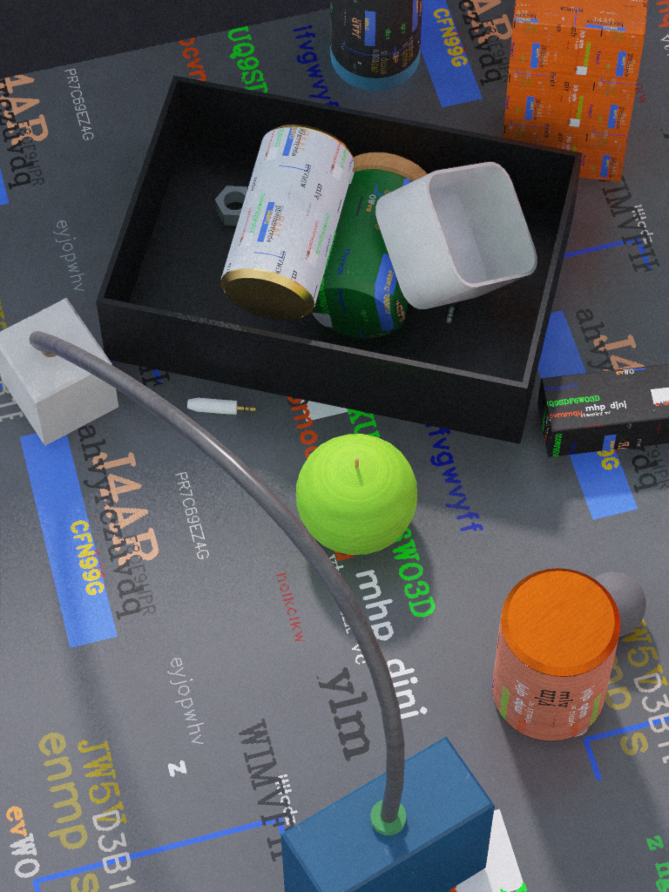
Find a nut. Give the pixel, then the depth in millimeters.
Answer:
(227,199), 1788 millimeters

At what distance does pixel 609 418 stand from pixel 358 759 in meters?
0.292

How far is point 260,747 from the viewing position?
1.585 metres

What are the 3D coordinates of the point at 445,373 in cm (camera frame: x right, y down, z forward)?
(7.5, -4.9, 163.9)

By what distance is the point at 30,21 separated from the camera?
6.770ft

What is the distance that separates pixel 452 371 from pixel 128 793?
0.352 m

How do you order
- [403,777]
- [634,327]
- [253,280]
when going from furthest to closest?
[634,327] > [253,280] > [403,777]

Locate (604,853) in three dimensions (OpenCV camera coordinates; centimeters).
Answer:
(17.2, 25.8, 154.8)

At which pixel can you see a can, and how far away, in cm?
(287, 222), 164.6 cm

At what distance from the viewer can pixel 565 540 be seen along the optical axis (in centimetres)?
165.9

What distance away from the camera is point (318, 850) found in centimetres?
143.3

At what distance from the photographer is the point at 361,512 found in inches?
62.85

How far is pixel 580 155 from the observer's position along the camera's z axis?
5.663ft

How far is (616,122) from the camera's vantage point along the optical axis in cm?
174.5

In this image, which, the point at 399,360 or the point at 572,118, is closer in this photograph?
the point at 399,360

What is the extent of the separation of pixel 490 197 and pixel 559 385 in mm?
152

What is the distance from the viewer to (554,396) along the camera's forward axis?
65.85 inches

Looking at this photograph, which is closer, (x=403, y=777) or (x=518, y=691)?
(x=403, y=777)

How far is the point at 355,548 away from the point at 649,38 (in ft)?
1.682
